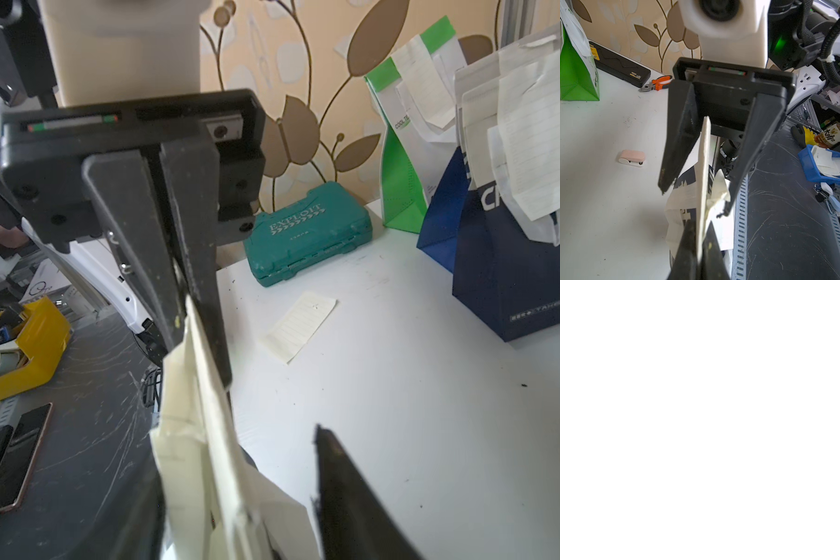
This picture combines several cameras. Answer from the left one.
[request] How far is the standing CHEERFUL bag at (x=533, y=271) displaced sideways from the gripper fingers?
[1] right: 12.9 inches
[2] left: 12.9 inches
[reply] [1]
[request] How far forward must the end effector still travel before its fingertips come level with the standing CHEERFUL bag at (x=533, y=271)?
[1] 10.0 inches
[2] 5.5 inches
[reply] [1]
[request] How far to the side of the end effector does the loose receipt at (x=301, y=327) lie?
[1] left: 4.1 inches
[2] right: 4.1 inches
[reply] [2]
